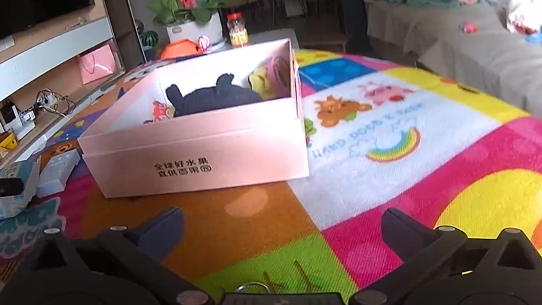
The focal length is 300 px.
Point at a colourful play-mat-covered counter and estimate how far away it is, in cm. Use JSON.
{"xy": [399, 123], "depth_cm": 26.9}
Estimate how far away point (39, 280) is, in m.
0.05
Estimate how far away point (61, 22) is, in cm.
174.4
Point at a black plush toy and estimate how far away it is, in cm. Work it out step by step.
Location: (212, 99)
Edges: (169, 100), (245, 87)
Apparent span = sqrt((245 - 169)^2 + (100 - 87)^2) = 77 px
Real span ≈ 6.6 cm
Depth = focal length * real span / apparent span = 300 * 6.6 / 77 = 25.7 cm
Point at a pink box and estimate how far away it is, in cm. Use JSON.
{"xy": [196, 155], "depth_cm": 22.8}
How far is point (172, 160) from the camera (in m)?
0.23
